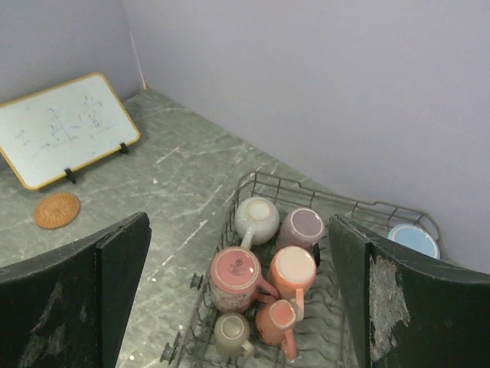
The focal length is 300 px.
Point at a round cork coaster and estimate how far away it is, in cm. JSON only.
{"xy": [58, 210], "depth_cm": 70.0}
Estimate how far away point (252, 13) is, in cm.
61.9
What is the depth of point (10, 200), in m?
0.714
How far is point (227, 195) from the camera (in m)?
0.766
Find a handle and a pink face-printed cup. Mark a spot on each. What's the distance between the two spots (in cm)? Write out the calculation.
Handle: pixel (288, 344), depth ≈ 49.7 cm
Pink face-printed cup: pixel (237, 280), depth ≈ 50.2 cm
Offset across the image ≈ 13.6 cm
Depth offset = 50.2 − 49.7 = 0.5 cm
Distance = √(offset across the image² + depth offset²) = √(13.6² + 0.5²) = 13.6 cm
